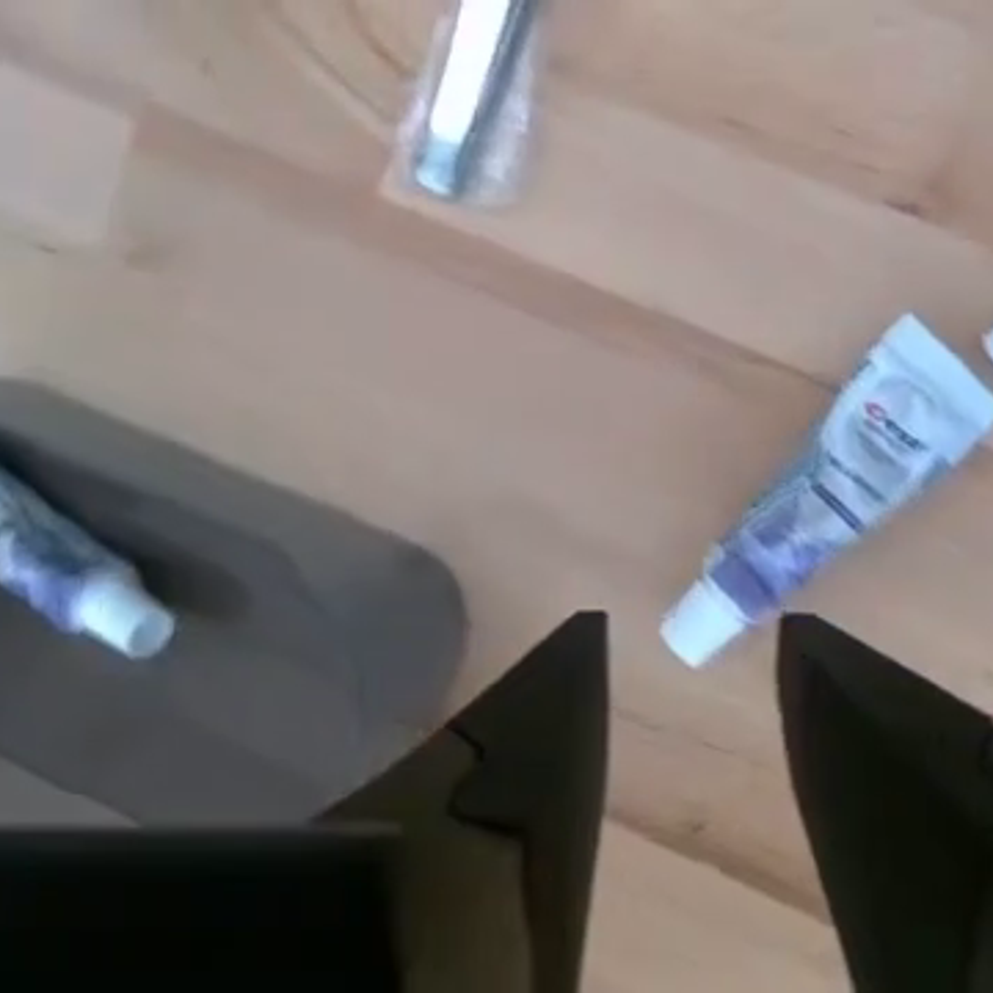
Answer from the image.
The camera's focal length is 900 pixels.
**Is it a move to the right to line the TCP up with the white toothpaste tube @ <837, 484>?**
Yes

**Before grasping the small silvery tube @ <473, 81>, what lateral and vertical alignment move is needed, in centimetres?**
Left: 5 cm, up: 8 cm

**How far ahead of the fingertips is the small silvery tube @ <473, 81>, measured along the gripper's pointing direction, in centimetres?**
16 cm

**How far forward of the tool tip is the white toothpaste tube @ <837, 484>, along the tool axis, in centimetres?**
11 cm

